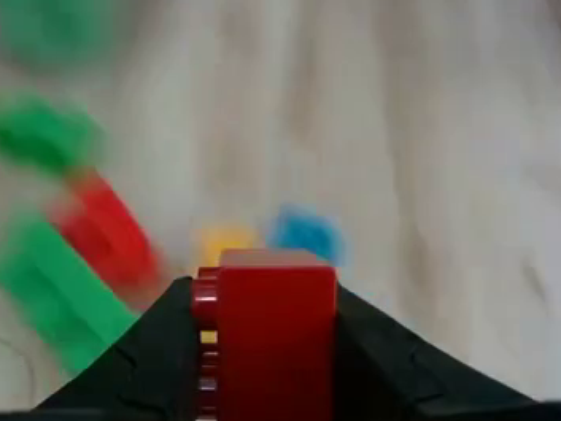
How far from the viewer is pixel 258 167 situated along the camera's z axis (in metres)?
0.333

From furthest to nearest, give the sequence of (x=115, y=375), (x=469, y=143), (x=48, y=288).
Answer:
1. (x=469, y=143)
2. (x=48, y=288)
3. (x=115, y=375)

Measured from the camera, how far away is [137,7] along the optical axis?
0.405 m

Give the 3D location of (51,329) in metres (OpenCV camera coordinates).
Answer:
(-0.110, 0.058, 0.236)

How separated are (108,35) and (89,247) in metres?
0.197

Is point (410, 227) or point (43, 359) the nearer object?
point (43, 359)

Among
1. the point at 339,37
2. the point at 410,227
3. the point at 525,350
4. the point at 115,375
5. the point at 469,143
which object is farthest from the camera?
the point at 339,37

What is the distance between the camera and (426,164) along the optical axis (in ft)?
1.162

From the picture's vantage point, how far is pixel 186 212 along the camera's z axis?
1.009 feet

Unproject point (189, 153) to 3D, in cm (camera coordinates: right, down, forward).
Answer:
(-6.0, -3.7, 33.2)

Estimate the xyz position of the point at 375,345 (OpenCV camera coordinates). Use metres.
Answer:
(0.013, 0.019, 0.075)

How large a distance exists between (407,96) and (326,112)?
0.063 meters

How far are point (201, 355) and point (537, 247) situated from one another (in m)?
0.294

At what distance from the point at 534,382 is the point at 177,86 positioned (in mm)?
281

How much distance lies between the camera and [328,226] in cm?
28.7

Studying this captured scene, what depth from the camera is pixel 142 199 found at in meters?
0.308

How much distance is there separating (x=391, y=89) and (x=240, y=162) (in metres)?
0.132

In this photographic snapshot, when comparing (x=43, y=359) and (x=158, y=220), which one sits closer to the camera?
(x=43, y=359)

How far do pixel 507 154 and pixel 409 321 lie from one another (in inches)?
5.86

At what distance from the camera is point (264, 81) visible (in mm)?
377

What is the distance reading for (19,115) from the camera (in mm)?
290

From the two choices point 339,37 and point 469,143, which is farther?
point 339,37

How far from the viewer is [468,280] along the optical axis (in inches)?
12.25
